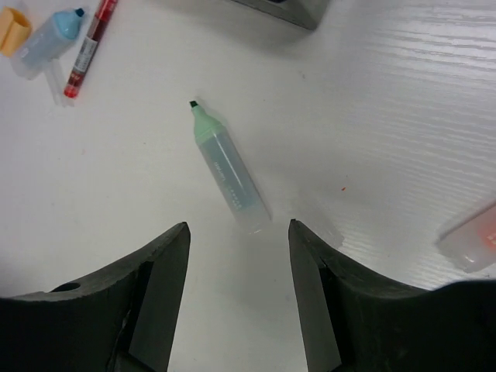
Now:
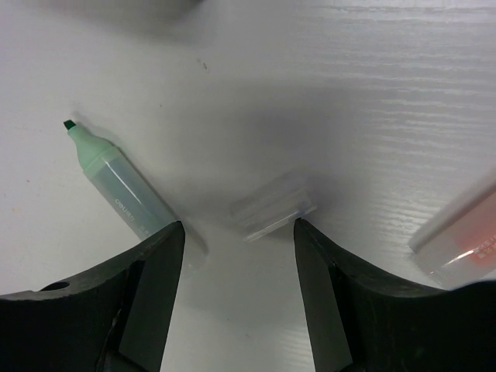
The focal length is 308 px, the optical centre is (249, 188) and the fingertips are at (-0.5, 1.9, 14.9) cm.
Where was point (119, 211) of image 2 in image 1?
[215, 172]
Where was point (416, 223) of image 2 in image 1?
[444, 215]
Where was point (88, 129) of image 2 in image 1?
[204, 109]
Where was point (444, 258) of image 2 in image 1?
[466, 245]
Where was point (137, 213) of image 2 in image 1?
[228, 175]
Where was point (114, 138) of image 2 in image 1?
[222, 119]
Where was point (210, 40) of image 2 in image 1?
[312, 60]
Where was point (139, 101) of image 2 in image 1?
[249, 95]
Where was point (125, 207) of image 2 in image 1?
[220, 169]
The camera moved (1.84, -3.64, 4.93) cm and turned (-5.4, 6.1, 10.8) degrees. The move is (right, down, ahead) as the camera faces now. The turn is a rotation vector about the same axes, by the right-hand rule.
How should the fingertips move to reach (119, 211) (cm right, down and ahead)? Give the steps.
Match in image 1: (215, 172)
Lens distortion: small
Without the rotation = (215, 172) rotated by (5.4, -6.1, -10.8) degrees = (176, 152)
Disparity in y = 152 − 211 = -59 px
Pixels from centre = 152 − 188 = -36 px
Depth = (focal length × move down − pixels from centre × move ahead) / disparity = (308 × (-3.64) − (-36) × 4.93) / (-59) = (-1121.12 − (-177.48)) / (-59) = -943.64 / (-59) = 16.0 cm
Right of the camera = (x − centre x) × depth / focal length = (119 − 249) × 16.0 / 308 = -6.8 cm
Down from the camera = (y − centre y) × depth / focal length = (211 − 188) × 16.0 / 308 = 1.2 cm
From the fingertips = (right, down, depth) − fingertips = (-6.8, 1.2, 16.0) − (-0.5, 1.9, 14.9) = (-6.3, -0.7, 1.1) cm
Is that point where the fingertips would close? no
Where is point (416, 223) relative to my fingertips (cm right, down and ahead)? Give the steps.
Match in image 1: (444, 215)
Lens distortion: small
Without the rotation = (444, 215) rotated by (5.4, -6.1, -10.8) degrees = (400, 153)
Disparity in y = 153 − 223 = -70 px
Pixels from centre = 153 − 188 = -35 px
Depth = (focal length × move down − pixels from centre × move ahead) / disparity = (308 × (-3.64) − (-35) × 4.93) / (-70) = (-1121.12 − (-172.55)) / (-70) = -948.57 / (-70) = 13.6 cm
Right of the camera = (x − centre x) × depth / focal length = (416 − 249) × 13.6 / 308 = 7.4 cm
Down from the camera = (y − centre y) × depth / focal length = (223 − 188) × 13.6 / 308 = 1.5 cm
From the fingertips = (right, down, depth) − fingertips = (7.4, 1.5, 13.6) − (-0.5, 1.9, 14.9) = (7.9, -0.4, -1.3) cm
Is that point where the fingertips would close? no
